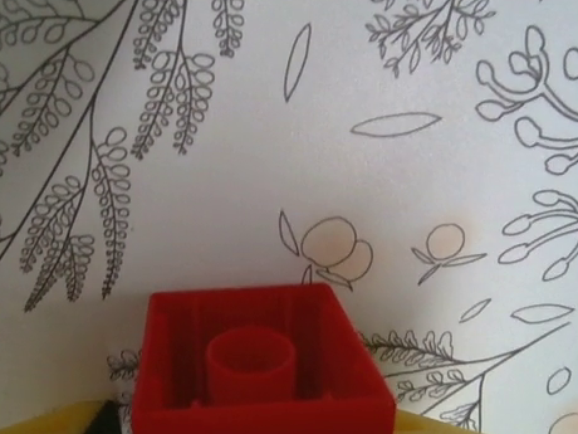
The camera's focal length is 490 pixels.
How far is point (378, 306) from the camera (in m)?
0.088
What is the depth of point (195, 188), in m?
0.079
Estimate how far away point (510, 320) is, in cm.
9.1
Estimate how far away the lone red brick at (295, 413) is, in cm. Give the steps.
Actual span ≈ 3.1 cm
Endpoints: (132, 413), (395, 413)
Span in the image = 395 - 132 = 263 px
Depth = focal length × actual span / span in the image = 490 × 3.1 / 263 = 5.8 cm
